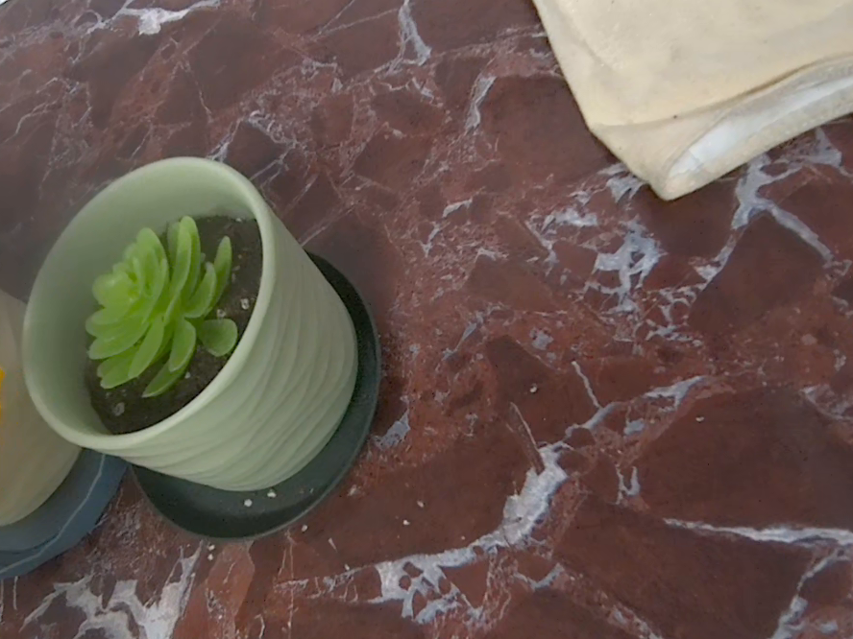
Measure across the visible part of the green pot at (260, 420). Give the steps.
Physical size ≈ 12.7 cm
Edges: (41, 268), (355, 372)
Size in the image = sqrt((355 - 41)^2 + (372 - 268)^2) = 331 px
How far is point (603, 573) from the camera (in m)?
0.23
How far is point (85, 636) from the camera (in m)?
0.29
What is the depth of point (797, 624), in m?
0.21
